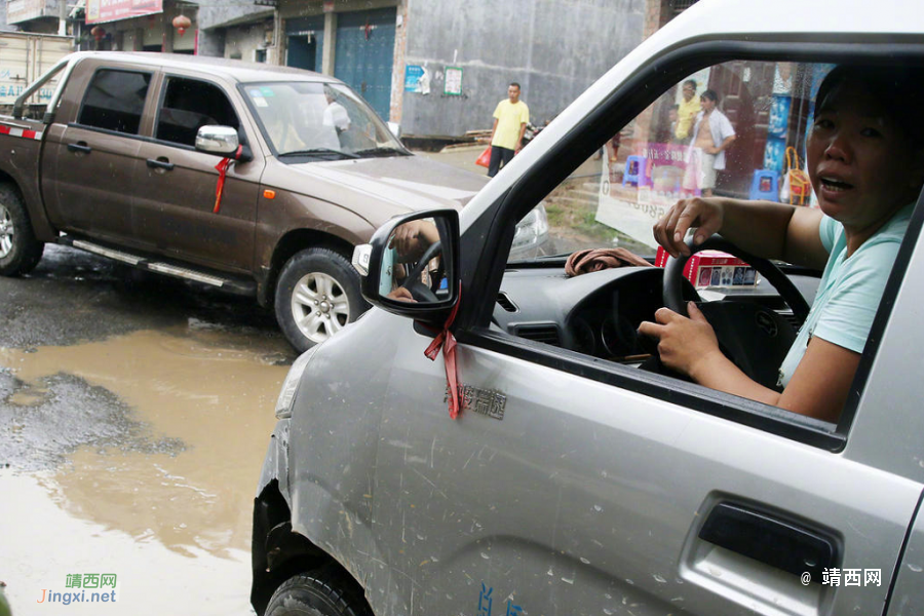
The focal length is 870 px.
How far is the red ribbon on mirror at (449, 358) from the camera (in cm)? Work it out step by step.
Edges: (460, 283), (460, 409)
Physical size ≈ 27.0 cm
Size in pixels = 409 - 283 = 126 px
Distance from the camera = focal length * physical size / size in pixels = 870 * 27.0 / 126 = 186.4 cm
